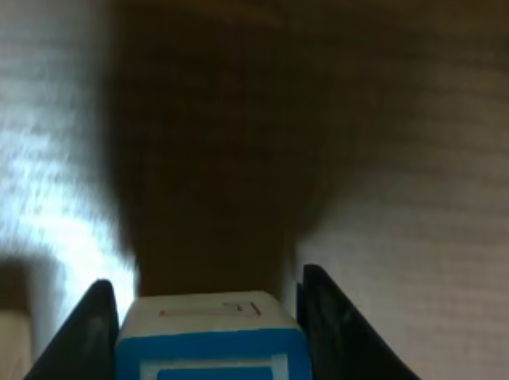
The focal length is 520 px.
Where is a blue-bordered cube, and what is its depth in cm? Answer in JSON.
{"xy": [211, 348], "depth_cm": 7.7}
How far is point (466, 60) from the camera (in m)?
0.098
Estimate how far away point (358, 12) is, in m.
0.095
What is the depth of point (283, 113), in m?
0.100
